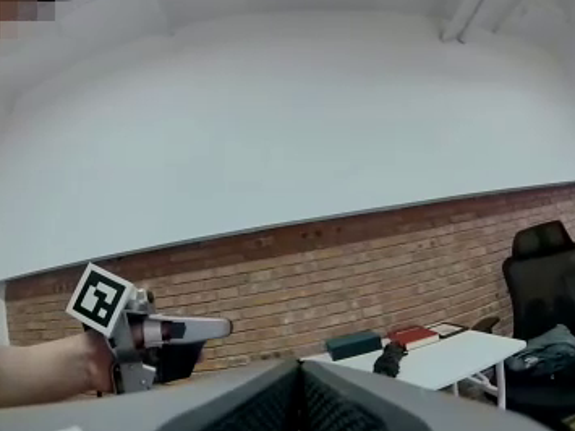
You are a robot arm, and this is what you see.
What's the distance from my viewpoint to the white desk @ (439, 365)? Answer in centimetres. 73 cm
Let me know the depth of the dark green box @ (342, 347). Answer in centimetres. 105 cm
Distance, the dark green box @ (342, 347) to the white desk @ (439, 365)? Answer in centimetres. 44 cm
